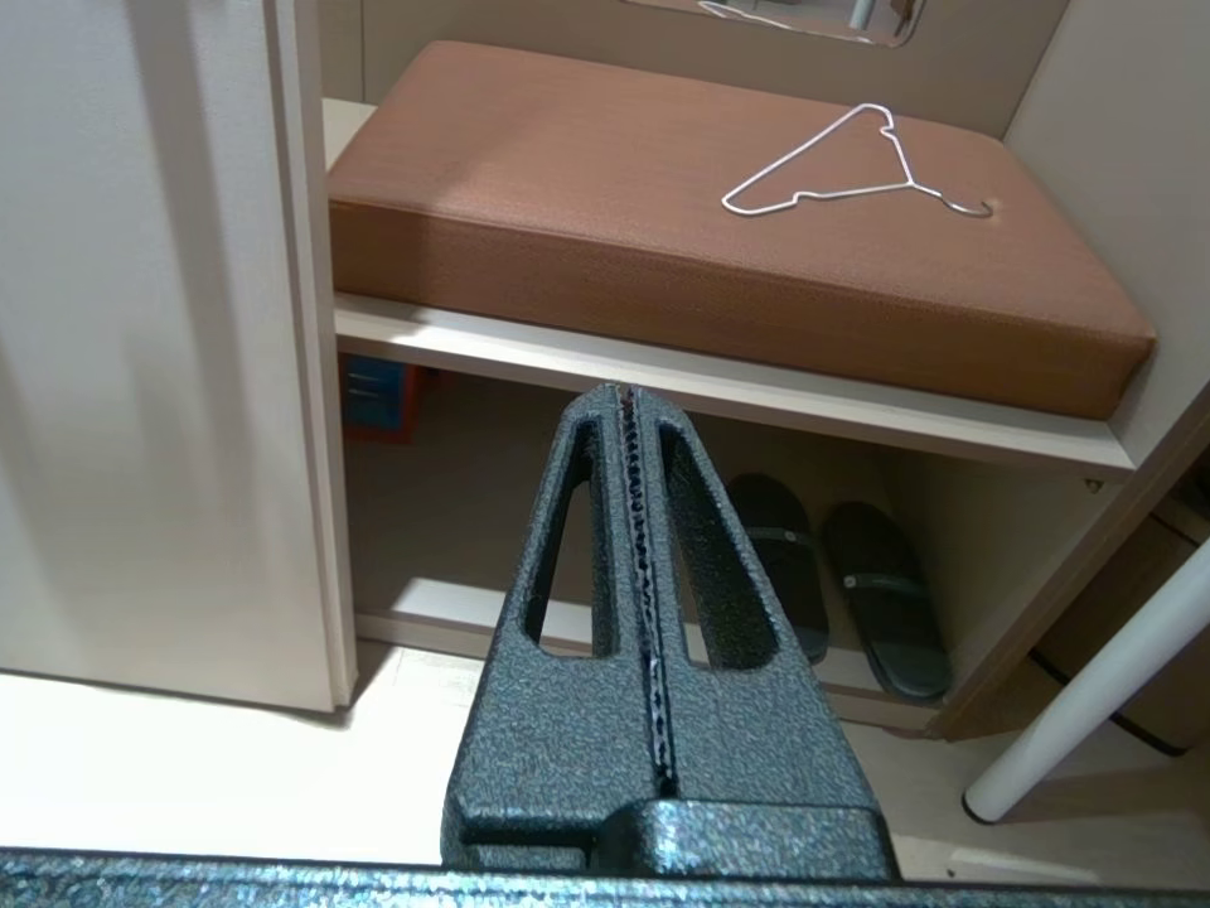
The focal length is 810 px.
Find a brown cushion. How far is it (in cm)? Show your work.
Pixel: (536, 168)
Edge pixels: (342, 155), (1120, 288)
Span in pixels = sqrt((1120 - 342)^2 + (288 - 155)^2) = 789 px
Physical span: about 65.7 cm
Distance from the camera = focal length * physical span / span in pixels = 810 * 65.7 / 789 = 67.4 cm
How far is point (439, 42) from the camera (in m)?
0.930
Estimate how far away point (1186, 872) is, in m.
0.873
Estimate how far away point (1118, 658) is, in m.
0.683
